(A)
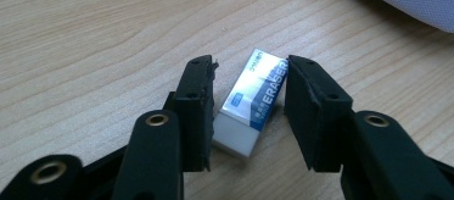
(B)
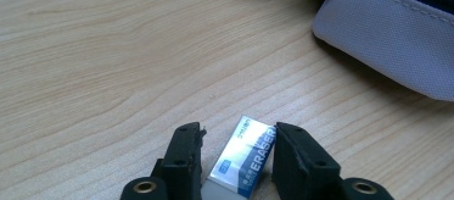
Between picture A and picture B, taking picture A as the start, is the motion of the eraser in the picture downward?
Yes.
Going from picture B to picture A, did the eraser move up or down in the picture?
Up.
